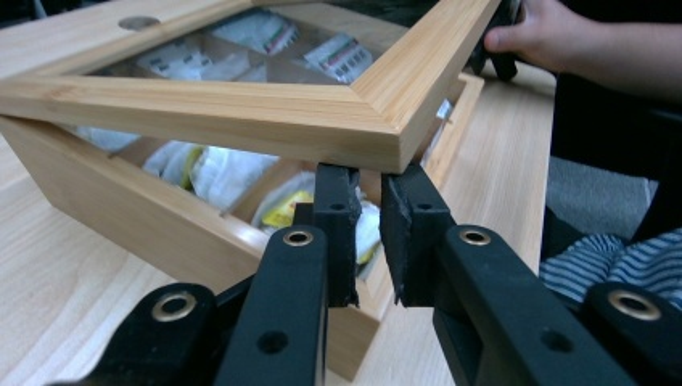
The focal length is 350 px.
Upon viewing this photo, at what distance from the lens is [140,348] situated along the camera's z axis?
5.1 cm

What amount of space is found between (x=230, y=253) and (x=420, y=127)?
98 millimetres

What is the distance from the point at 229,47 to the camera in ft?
0.894

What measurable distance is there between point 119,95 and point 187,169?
0.177 ft

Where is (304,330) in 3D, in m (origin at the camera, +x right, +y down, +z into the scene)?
(-0.006, 0.021, 0.053)

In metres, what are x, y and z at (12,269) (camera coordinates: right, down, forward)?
(-0.191, 0.044, 0.201)

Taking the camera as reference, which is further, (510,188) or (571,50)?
(571,50)

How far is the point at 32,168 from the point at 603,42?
1.657 feet

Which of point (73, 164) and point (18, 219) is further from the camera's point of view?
point (18, 219)

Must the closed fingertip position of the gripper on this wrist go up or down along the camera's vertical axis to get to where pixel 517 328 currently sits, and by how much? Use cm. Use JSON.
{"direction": "down", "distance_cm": 1.8}

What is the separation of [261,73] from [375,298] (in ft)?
0.619

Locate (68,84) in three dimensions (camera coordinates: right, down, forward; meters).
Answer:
(-0.132, -0.053, 0.167)

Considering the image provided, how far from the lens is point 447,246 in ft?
0.242

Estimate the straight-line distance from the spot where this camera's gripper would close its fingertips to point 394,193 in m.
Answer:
0.021

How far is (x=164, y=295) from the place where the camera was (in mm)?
62

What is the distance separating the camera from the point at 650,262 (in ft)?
0.860

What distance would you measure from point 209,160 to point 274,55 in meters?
0.118

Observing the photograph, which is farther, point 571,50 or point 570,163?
point 570,163

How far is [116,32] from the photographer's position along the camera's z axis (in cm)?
42.4

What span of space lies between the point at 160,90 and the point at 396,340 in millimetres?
174

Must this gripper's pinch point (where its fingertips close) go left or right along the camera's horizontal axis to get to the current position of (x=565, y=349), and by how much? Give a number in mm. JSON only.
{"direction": "right", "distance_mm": 23}

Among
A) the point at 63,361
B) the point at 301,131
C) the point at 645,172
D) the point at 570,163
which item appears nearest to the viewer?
the point at 301,131

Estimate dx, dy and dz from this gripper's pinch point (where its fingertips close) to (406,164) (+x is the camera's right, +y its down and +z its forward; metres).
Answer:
(0.008, -0.010, -0.015)

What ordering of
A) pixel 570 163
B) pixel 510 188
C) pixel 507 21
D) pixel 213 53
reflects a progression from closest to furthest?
pixel 213 53 < pixel 510 188 < pixel 507 21 < pixel 570 163

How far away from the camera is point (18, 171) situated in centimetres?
25.2

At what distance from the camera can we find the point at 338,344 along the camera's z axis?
6.25 inches

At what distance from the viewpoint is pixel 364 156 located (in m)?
0.095
